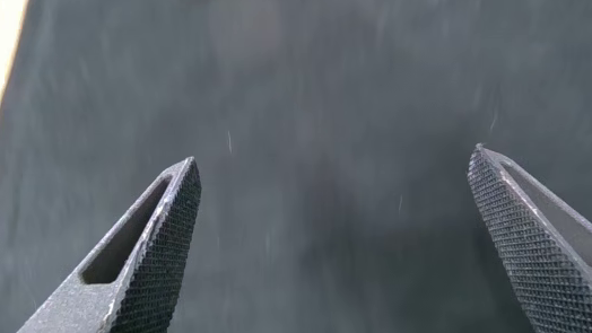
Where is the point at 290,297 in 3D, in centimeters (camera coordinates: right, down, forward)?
(-0.3, 7.6, 21.0)

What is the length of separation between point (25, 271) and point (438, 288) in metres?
0.281

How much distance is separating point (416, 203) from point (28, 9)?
465 millimetres

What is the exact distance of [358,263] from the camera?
0.685 feet

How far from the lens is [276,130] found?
0.264m

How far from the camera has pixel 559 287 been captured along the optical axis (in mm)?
77

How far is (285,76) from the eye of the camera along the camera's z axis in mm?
285

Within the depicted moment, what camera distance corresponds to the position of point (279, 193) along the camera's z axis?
9.49 inches

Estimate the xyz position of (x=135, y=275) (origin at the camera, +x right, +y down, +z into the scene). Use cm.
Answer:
(-3.4, 2.3, 7.8)

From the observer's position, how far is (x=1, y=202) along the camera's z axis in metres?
0.298

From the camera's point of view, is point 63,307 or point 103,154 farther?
point 103,154

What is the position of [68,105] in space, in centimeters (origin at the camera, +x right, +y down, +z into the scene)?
(-20.3, -5.4, 33.0)

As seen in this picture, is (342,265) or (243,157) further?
(243,157)

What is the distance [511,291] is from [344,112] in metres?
0.148

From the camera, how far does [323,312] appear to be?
20.2cm

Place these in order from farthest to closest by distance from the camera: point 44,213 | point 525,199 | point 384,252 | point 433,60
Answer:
point 44,213
point 433,60
point 384,252
point 525,199

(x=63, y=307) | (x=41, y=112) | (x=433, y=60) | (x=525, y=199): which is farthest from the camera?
(x=41, y=112)

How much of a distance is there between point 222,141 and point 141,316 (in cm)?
19.9

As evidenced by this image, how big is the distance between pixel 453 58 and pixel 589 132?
94mm

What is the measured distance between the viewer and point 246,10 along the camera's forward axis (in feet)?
1.081

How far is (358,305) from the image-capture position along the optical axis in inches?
7.82

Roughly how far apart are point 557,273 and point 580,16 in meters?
0.248

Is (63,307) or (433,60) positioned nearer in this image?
(63,307)
